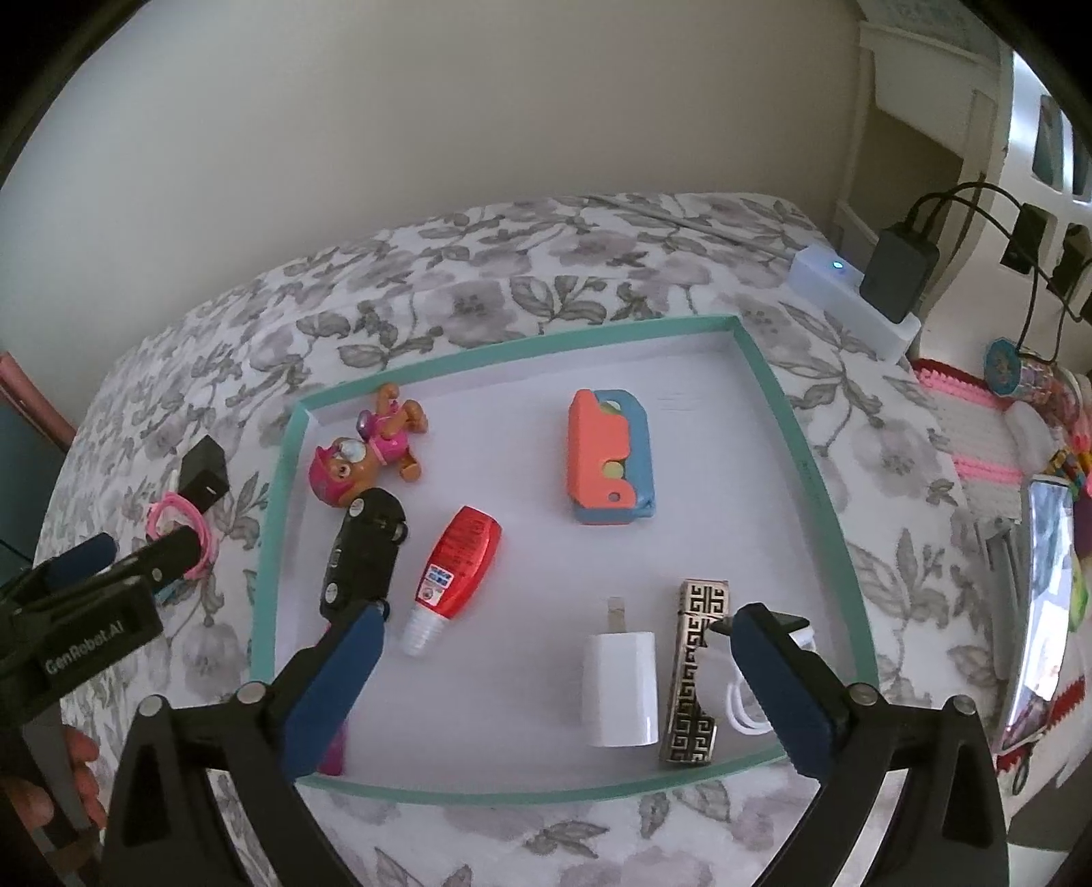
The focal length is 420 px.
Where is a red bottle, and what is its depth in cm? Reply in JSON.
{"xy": [457, 566], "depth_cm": 18.2}
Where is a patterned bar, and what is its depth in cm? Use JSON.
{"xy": [685, 707], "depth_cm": 14.6}
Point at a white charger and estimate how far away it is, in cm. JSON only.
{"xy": [621, 690], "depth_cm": 13.1}
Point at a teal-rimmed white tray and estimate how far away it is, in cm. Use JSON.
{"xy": [272, 533], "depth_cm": 20.2}
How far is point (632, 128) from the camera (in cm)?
33.8
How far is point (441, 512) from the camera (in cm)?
21.9
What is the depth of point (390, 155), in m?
0.357
